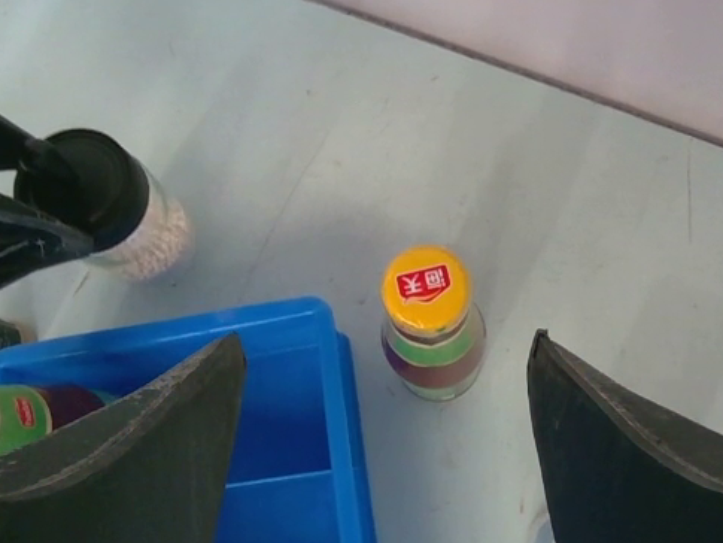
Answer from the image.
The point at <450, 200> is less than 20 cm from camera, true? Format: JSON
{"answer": false}
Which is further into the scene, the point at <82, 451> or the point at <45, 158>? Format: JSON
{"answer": "point at <45, 158>"}
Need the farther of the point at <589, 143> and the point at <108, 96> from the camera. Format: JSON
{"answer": "point at <108, 96>"}
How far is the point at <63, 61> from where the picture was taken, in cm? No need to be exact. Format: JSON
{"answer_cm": 52}
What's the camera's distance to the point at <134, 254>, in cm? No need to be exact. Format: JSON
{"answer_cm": 35}
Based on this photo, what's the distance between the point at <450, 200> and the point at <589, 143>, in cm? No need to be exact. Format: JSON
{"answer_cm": 10}
